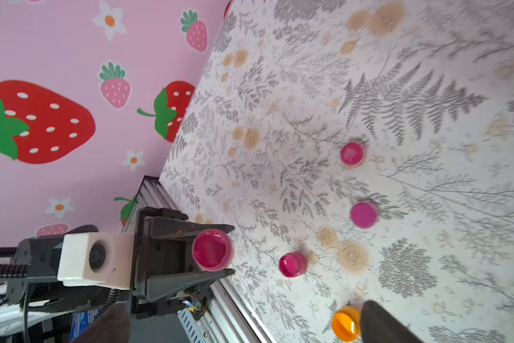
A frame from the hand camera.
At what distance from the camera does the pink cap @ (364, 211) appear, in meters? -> approximately 0.306 m
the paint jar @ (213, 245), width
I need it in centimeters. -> approximately 3.4 cm
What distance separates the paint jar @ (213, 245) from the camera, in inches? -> approximately 7.6 in
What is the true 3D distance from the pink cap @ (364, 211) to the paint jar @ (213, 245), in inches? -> approximately 8.5 in
